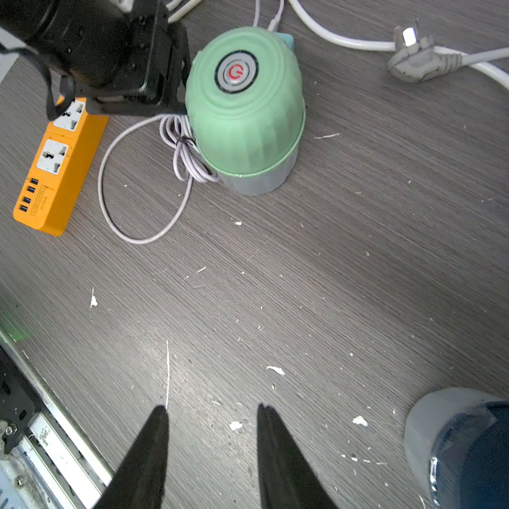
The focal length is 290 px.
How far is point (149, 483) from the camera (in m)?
0.069
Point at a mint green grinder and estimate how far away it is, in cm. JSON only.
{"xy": [242, 90], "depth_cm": 18.2}
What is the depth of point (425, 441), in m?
0.184
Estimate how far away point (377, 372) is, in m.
0.237
